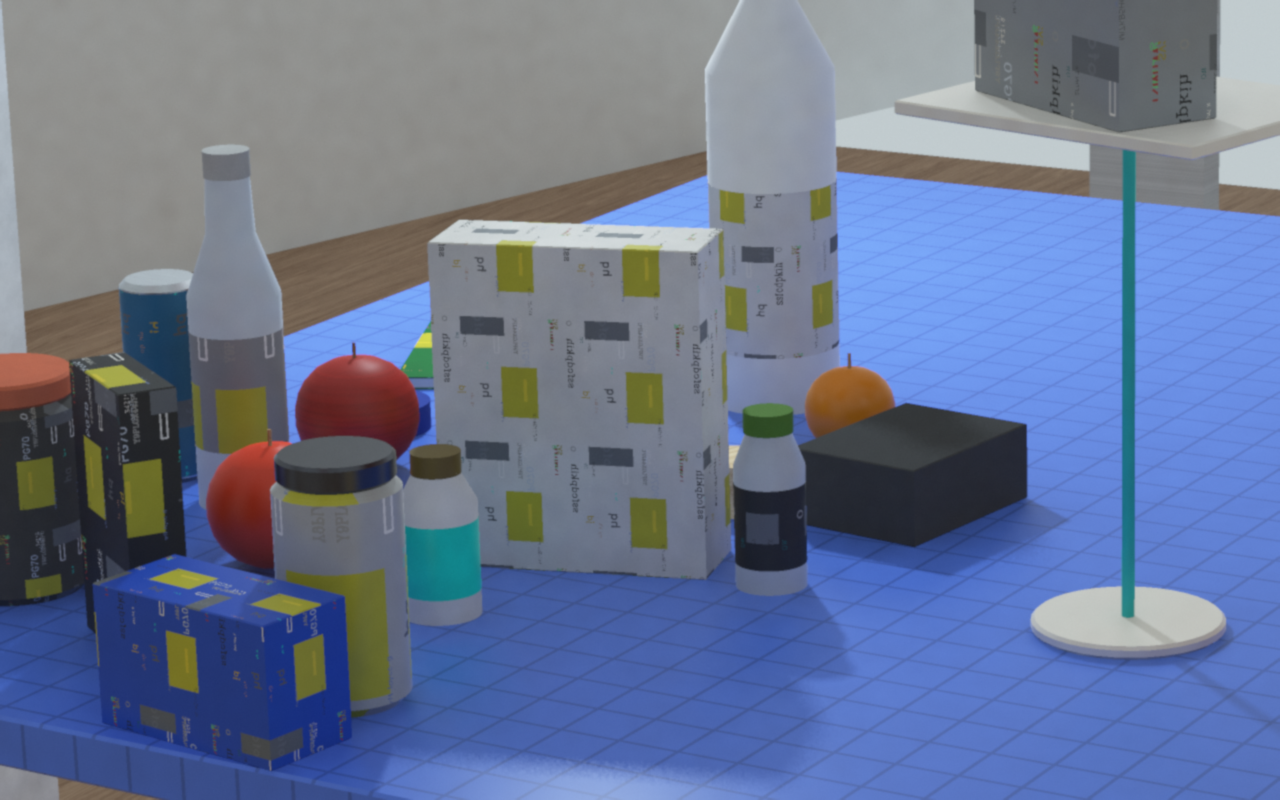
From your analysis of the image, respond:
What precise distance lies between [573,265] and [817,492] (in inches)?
9.24

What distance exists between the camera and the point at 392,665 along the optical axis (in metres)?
2.223

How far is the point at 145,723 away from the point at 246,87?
4659 millimetres

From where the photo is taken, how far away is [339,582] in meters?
2.197

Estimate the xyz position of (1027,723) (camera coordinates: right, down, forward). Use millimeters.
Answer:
(208, 173, 2184)

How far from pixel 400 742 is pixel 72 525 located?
34.4 cm

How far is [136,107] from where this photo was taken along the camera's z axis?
6641mm

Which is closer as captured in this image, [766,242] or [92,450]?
[92,450]

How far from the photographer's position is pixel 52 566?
242.7 cm

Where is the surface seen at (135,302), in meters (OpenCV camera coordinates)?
(-0.326, -0.063, 2.635)

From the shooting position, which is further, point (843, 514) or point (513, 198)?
point (513, 198)

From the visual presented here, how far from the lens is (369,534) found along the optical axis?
2.196 meters

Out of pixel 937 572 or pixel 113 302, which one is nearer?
pixel 937 572

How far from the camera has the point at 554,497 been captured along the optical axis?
2451mm

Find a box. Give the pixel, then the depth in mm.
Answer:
(223, 661), 2152 mm

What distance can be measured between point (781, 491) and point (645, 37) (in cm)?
508.5

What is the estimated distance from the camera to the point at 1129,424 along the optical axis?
2293mm

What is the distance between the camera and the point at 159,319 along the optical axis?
8.643ft
